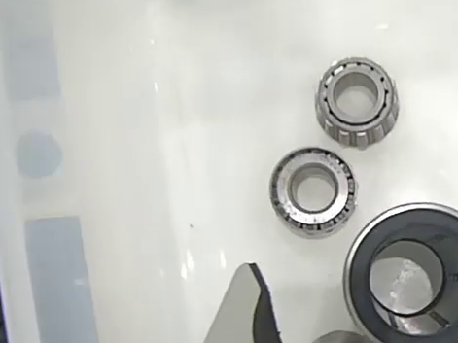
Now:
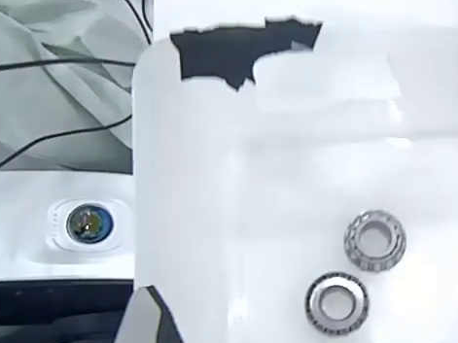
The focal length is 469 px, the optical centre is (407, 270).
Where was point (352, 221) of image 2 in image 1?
[322, 76]
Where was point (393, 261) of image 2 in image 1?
[383, 128]
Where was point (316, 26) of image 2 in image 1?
out of view
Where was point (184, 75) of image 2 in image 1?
out of view
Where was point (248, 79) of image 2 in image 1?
out of view
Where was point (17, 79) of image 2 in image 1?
out of view
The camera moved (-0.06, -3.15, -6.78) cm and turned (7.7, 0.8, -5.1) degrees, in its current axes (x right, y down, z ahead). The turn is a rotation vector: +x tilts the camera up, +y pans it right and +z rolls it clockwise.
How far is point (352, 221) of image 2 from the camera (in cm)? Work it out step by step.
In image 1: (322, 76)
Lens distortion: small
Corrected for the turn = (322, 76) rotated by (-7.7, -0.8, 5.1) degrees = (333, 139)
Parallax in y = 139 - 221 = -82 px
Pixels from centre = 139 - 270 = -131 px
Depth = (focal length * move down - pixels from centre * move ahead) / parallax = (469 * (-3.15) - (-131) * (-6.78)) / (-82) = (-1477.35 - 888.18) / (-82) = -2365.53 / (-82) = 28.8 cm
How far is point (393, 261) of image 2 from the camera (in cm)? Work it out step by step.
In image 1: (383, 128)
Lens distortion: small
Corrected for the turn = (383, 128) rotated by (-7.7, -0.8, 5.1) degrees = (387, 193)
Parallax in y = 193 - 261 = -68 px
Pixels from centre = 193 - 270 = -77 px
Depth = (focal length * move down - pixels from centre * move ahead) / parallax = (469 * (-3.15) - (-77) * (-6.78)) / (-68) = (-1477.35 - 522.06) / (-68) = -1999.41 / (-68) = 29.4 cm
